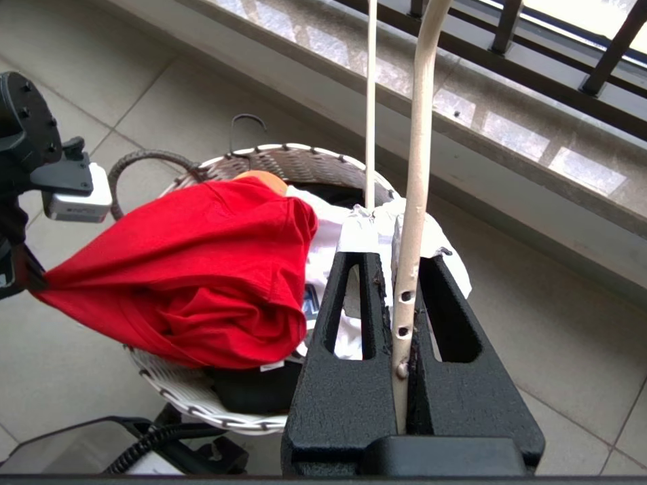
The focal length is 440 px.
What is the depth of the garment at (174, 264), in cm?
43.7
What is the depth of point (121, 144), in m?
1.002
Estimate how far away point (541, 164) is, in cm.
58.0
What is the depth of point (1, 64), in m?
1.123
